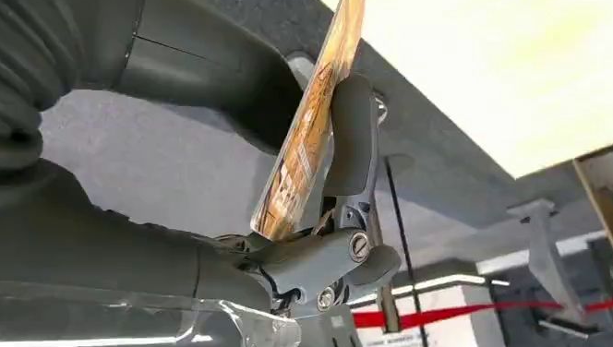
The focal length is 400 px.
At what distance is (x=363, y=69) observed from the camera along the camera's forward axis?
1515mm

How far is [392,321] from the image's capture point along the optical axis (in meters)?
1.362

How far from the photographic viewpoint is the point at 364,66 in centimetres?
150.3

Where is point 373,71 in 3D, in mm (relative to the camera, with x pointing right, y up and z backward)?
(261, 399, -1542)

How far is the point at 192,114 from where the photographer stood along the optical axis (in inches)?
64.30

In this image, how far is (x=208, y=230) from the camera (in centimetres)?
292.5

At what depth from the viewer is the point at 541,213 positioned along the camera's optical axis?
131.32 inches

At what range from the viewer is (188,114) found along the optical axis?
1.630 metres

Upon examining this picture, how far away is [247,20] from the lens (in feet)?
3.999

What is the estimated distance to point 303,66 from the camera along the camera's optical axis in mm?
1378
